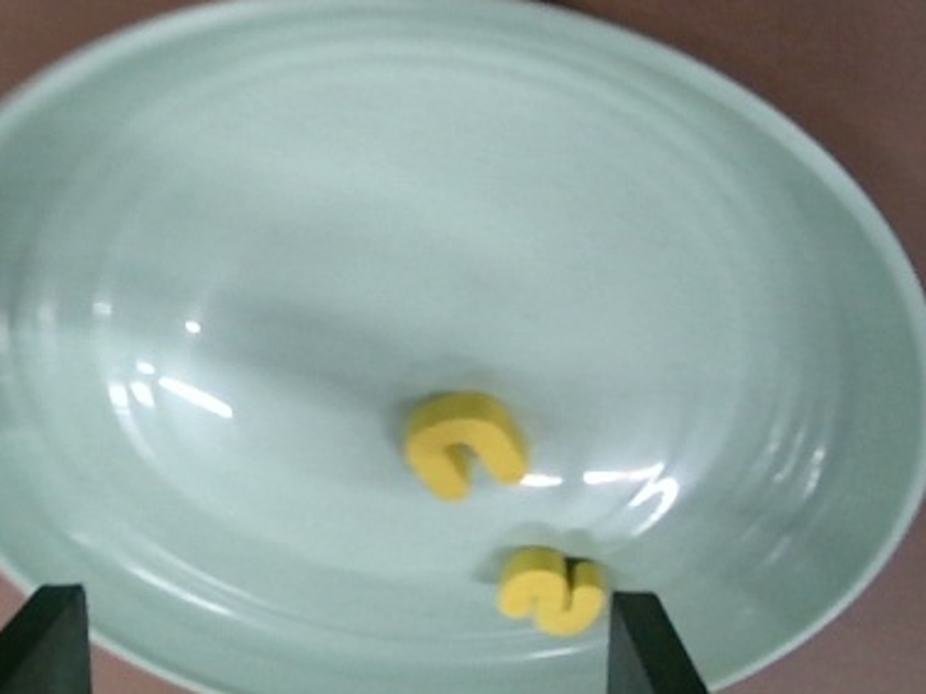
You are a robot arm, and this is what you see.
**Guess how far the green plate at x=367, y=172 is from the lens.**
The distance from the camera to the green plate at x=367, y=172 is 16.9 centimeters.

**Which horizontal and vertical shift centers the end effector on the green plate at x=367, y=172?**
The planar move that aligns the end effector with the green plate at x=367, y=172 is 0.2 centimeters right and 7.7 centimeters up.

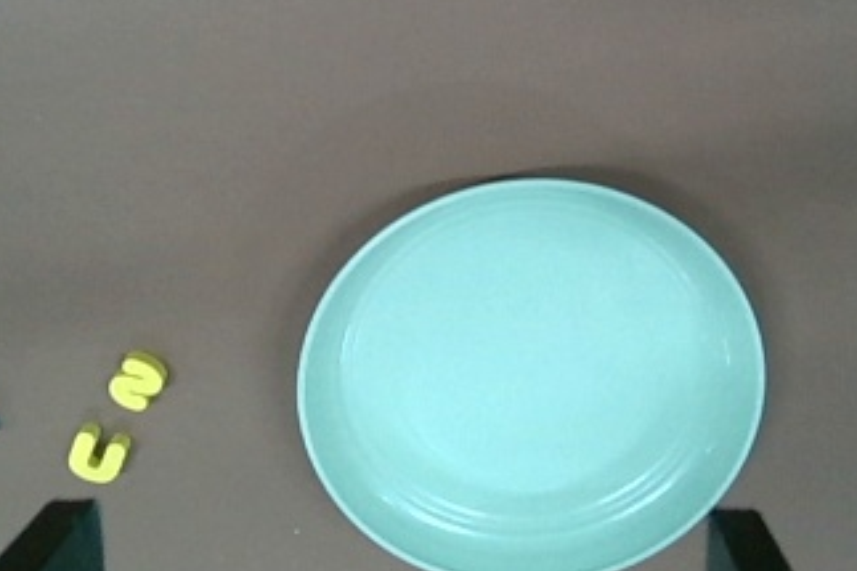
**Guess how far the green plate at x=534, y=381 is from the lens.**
The distance from the camera to the green plate at x=534, y=381 is 45.5 centimeters.

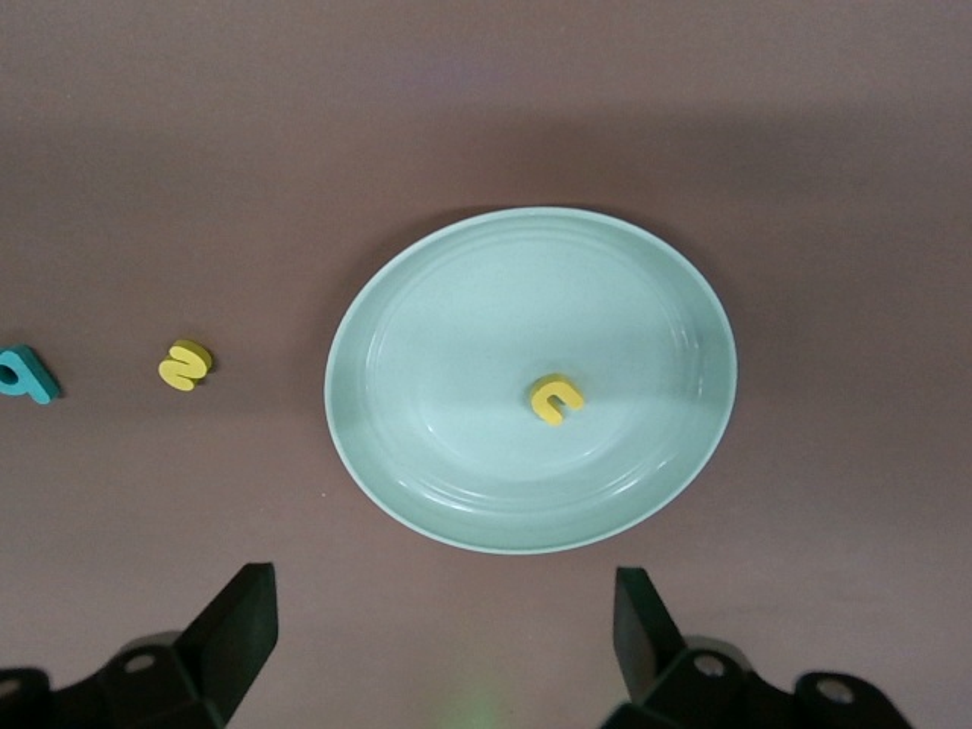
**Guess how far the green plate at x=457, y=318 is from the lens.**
The distance from the camera to the green plate at x=457, y=318 is 28.1 centimeters.

